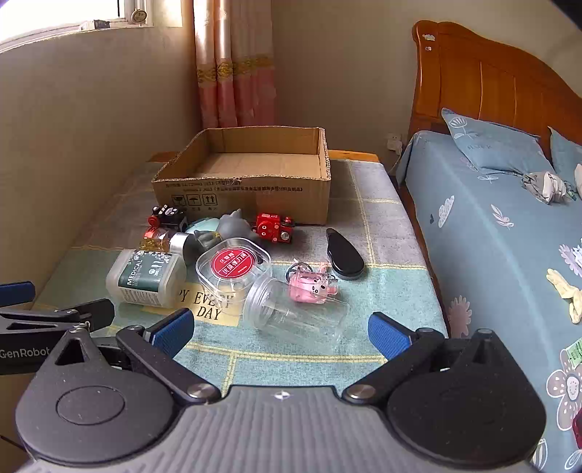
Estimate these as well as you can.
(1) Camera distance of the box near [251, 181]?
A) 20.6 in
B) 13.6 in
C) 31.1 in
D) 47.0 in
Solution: B
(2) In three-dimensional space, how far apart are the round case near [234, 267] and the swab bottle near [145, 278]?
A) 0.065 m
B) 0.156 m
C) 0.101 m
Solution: C
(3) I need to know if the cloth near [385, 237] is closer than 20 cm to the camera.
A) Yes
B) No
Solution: B
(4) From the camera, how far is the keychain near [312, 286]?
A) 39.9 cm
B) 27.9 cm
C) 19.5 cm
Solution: B
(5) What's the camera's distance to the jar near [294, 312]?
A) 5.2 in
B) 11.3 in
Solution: B
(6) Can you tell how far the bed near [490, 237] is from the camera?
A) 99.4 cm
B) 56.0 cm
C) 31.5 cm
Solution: B
